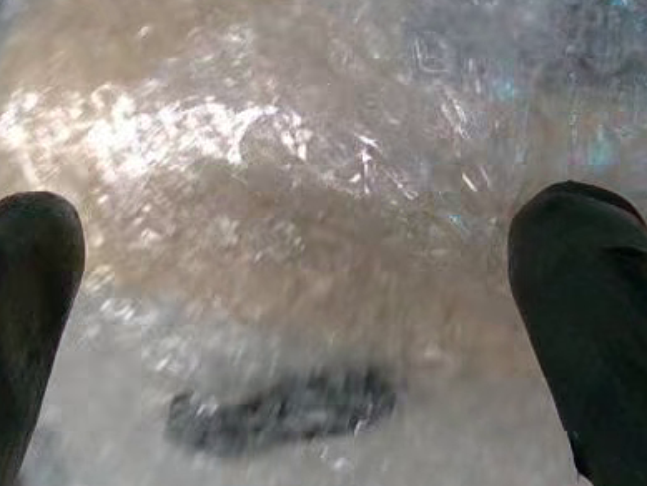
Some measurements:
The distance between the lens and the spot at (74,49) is 128 millimetres.
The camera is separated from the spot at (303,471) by 154 millimetres.
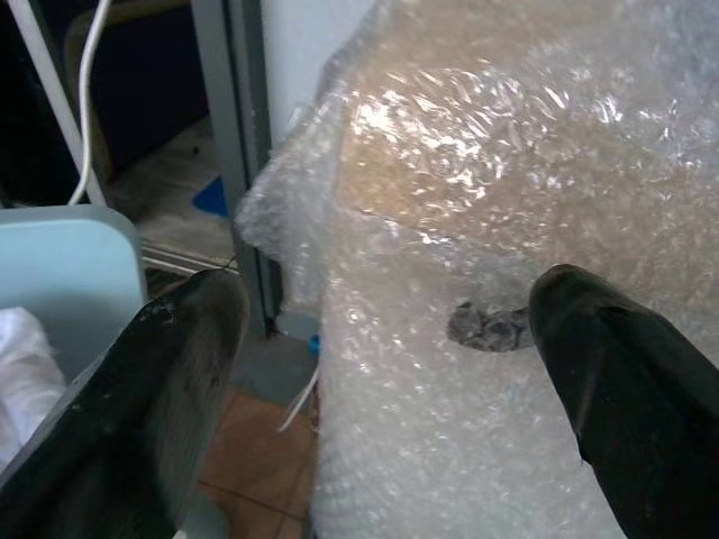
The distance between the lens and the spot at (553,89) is 120 millimetres.
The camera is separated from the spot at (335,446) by 258 millimetres.
